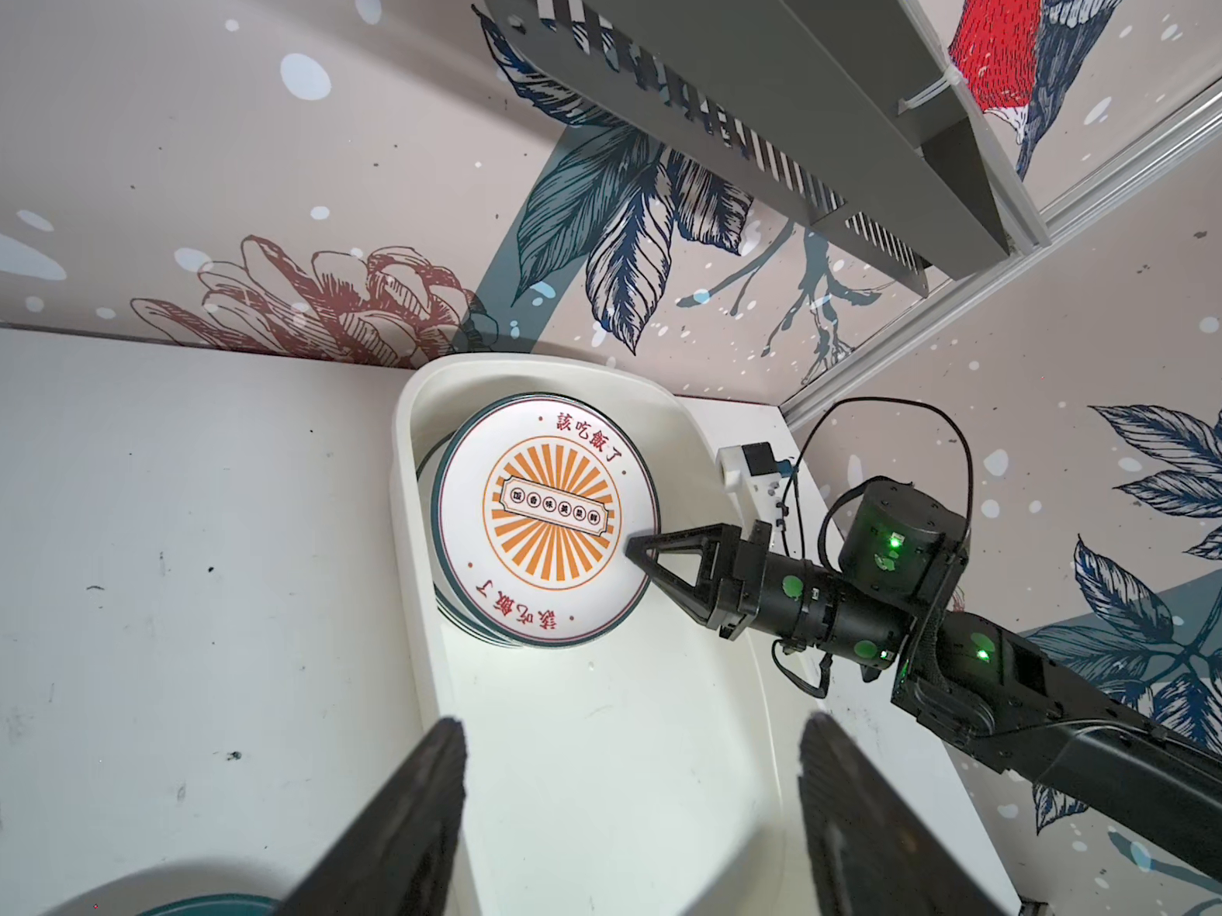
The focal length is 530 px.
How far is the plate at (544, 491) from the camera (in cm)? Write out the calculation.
Real span ≈ 18.1 cm
Opposite edges: (520, 641), (567, 397)
Apparent span = √((567 - 520)² + (641 - 397)²) = 248 px
Distance from the camera = focal length × real span / apparent span = 530 × 18.1 / 248 = 38.7 cm
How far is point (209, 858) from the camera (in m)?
0.262
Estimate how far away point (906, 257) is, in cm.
39.0
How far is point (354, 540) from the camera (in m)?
0.377
